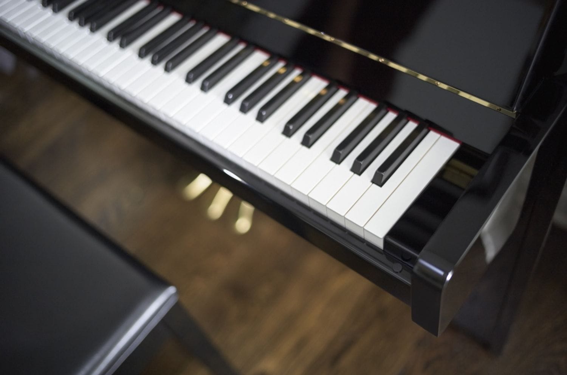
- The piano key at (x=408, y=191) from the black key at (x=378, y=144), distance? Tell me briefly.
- approx 67 millimeters
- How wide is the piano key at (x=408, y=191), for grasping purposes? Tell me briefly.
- About 20 millimeters across.
